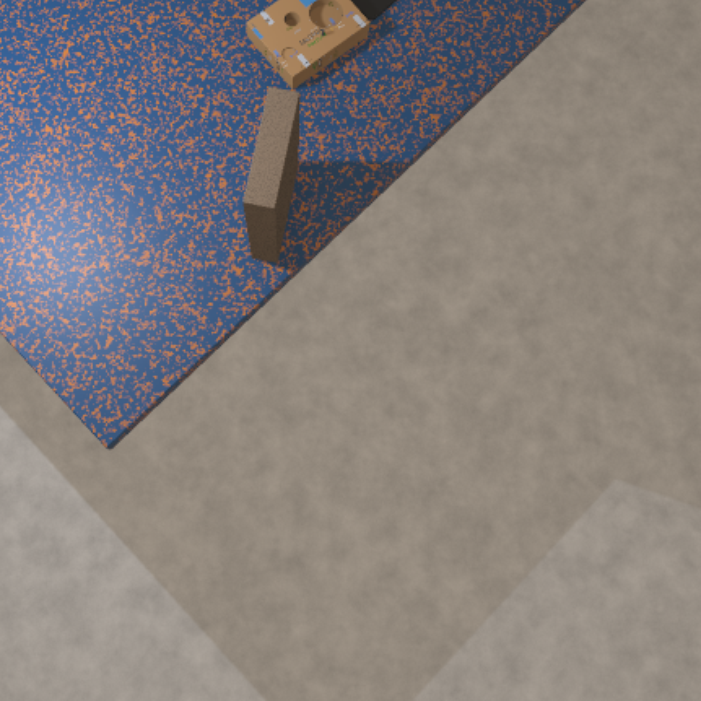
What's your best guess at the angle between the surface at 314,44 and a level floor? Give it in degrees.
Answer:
0
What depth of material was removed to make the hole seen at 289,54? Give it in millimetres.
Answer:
3
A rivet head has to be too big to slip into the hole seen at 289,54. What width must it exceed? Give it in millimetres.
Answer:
22
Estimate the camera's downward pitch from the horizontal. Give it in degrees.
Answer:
79
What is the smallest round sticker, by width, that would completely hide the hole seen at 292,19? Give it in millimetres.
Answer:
23
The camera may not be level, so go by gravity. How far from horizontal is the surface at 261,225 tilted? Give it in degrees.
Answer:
90
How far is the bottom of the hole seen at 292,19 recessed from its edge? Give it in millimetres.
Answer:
19
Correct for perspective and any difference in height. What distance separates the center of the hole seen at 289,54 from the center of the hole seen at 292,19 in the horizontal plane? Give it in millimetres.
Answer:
57
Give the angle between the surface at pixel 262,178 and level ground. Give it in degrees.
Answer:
0
